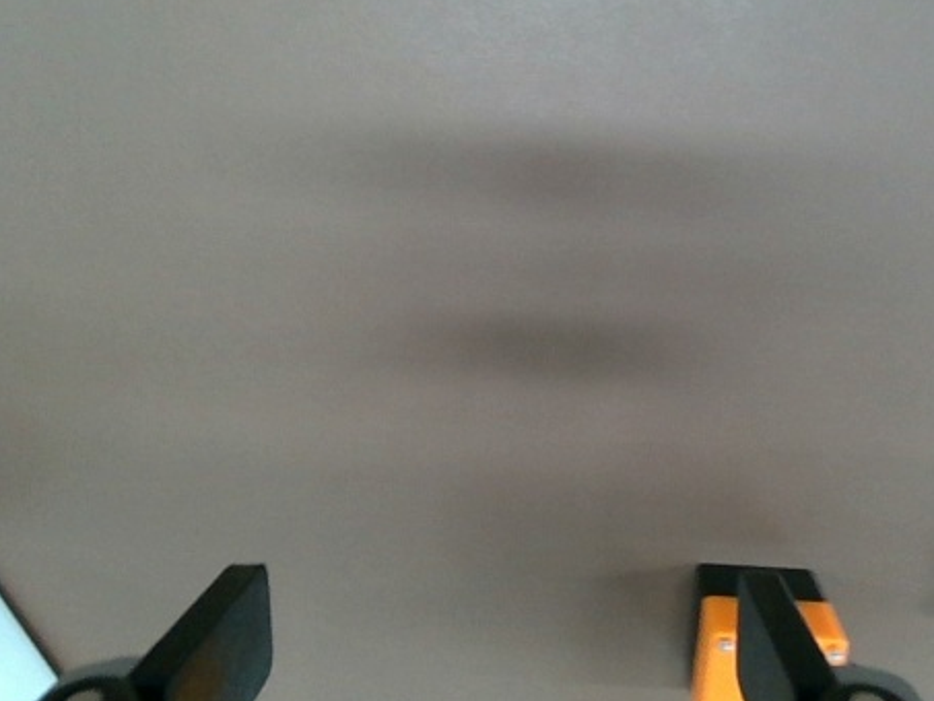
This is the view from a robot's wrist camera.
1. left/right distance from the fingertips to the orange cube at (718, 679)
Right by 3.8 inches
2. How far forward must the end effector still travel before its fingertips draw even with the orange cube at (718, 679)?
9.8 inches
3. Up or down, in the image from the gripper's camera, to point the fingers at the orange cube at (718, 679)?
Down
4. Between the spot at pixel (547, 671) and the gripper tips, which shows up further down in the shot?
The spot at pixel (547, 671)
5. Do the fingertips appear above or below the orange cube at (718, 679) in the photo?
Above
